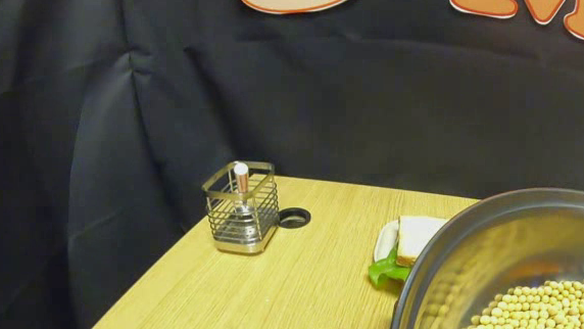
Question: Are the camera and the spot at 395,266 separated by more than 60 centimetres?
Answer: no

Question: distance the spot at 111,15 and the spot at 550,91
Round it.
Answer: They're about 85 centimetres apart.

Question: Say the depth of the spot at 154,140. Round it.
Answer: The camera is 71 centimetres from the spot at 154,140.

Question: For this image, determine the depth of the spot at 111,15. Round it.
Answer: I'd say 56 centimetres.

